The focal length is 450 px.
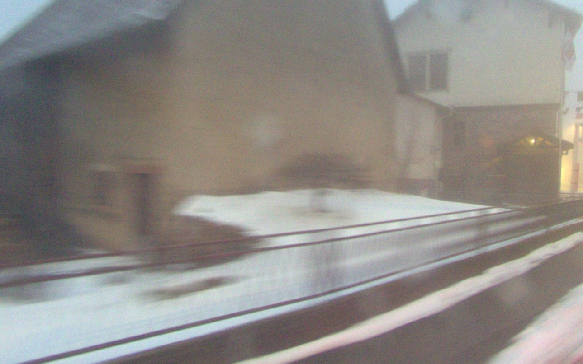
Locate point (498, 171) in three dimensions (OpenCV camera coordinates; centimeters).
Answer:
(972, -47, 2123)

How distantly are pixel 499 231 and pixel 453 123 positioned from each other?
17.5 metres

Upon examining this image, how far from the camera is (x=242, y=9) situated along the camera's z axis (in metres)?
1.44

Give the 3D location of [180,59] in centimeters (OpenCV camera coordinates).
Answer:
(-56, -59, 224)

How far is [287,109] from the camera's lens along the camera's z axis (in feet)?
33.8

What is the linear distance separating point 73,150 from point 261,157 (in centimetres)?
461

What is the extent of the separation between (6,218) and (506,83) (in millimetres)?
22436

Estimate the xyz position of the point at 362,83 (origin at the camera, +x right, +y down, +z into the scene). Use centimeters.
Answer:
(200, -268, 1270)

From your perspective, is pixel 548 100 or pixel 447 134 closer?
pixel 548 100

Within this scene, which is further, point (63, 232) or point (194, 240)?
point (63, 232)

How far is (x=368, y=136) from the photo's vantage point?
13.2 m

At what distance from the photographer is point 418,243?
21.5 ft

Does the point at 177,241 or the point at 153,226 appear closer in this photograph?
the point at 177,241

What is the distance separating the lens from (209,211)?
309 inches

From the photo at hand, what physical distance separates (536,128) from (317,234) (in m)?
16.0

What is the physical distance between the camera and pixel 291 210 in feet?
25.8

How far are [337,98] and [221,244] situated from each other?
20.1 ft

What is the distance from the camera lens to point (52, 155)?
11.2m

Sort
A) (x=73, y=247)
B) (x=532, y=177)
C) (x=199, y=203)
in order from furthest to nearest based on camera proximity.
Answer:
1. (x=532, y=177)
2. (x=73, y=247)
3. (x=199, y=203)

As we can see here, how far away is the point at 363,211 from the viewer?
8.27 m

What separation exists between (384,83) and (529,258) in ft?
24.2

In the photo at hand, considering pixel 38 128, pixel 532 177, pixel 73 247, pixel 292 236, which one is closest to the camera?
pixel 292 236

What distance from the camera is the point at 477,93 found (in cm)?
2272
